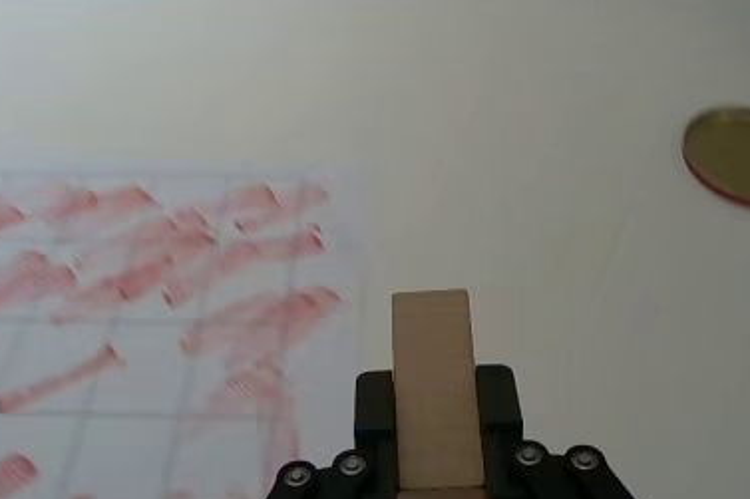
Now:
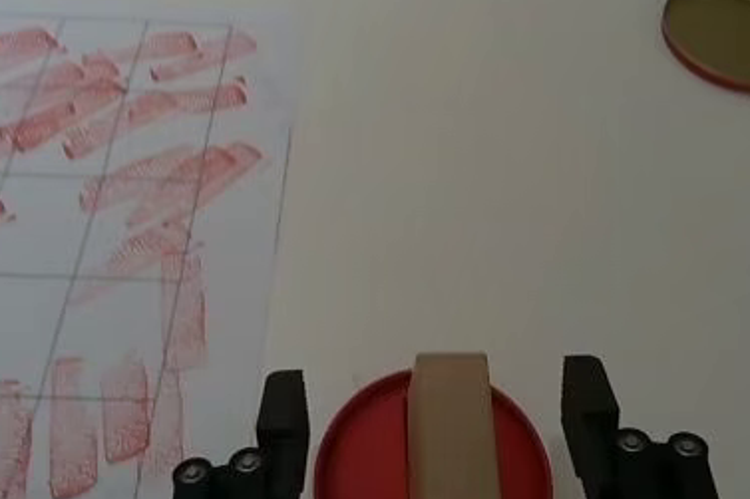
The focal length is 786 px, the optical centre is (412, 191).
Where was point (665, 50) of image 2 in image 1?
[687, 174]
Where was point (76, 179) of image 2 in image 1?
[177, 325]
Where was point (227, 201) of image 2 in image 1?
[311, 340]
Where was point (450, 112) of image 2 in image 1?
[504, 248]
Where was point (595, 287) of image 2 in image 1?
[648, 409]
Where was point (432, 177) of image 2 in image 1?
[492, 311]
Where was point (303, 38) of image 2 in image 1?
[367, 185]
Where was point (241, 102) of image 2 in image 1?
[318, 248]
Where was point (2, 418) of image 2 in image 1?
out of view
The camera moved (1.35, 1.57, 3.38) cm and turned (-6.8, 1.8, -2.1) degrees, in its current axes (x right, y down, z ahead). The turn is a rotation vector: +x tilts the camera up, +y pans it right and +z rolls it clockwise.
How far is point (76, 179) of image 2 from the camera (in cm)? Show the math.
In image 1: (177, 325)
Lens distortion: small
With the camera's turn undone = (177, 325) rotated by (6.8, -1.8, 2.1) degrees = (150, 222)
Disparity in x = 150 - 76 = 74 px
Pixels from centre = 150 - 412 = -262 px
Depth = (focal length × move right - pixels from centre × move ahead) / disparity = (786 × 1.35 - (-262) × 3.38) / 74 = (1061.1 - (-885.56)) / 74 = 1946.66 / 74 = 26.3 cm
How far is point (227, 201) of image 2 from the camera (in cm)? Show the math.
In image 1: (311, 340)
Lens distortion: small
With the camera's turn undone = (311, 340) rotated by (6.8, -1.8, 2.1) degrees = (284, 241)
Disparity in x = 284 - 227 = 57 px
Pixels from centre = 284 - 412 = -128 px
Depth = (focal length × move right - pixels from centre × move ahead) / disparity = (786 × 1.35 - (-128) × 3.38) / 57 = (1061.1 - (-432.64)) / 57 = 1493.74 / 57 = 26.2 cm
